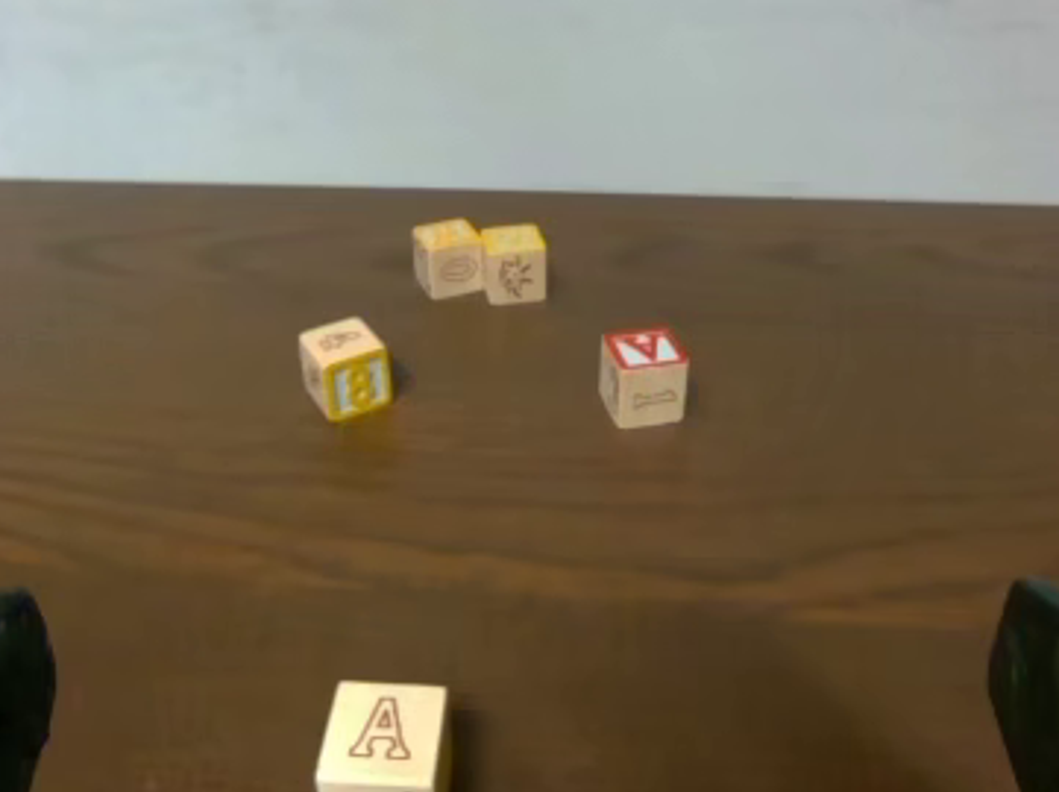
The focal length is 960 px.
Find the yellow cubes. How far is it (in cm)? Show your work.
Position in the image: (467, 265)
Endpoints: (442, 220), (454, 296)
Size in pixels = sqrt((454 - 442)**2 + (296 - 220)**2) = 77 px
True size ~ 3.9 cm
Distance = focal length * true size / size in pixels = 960 * 3.9 / 77 = 48.6 cm
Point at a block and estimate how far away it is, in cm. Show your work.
Position in the image: (385, 764)
Endpoints: (318, 762), (444, 767)
Size in pixels = sqrt((444 - 318)**2 + (767 - 762)**2) = 126 px
True size ~ 3.2 cm
Distance = focal length * true size / size in pixels = 960 * 3.2 / 126 = 24.4 cm
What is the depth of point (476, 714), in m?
0.281
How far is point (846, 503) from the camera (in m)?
0.353
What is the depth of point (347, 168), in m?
0.619
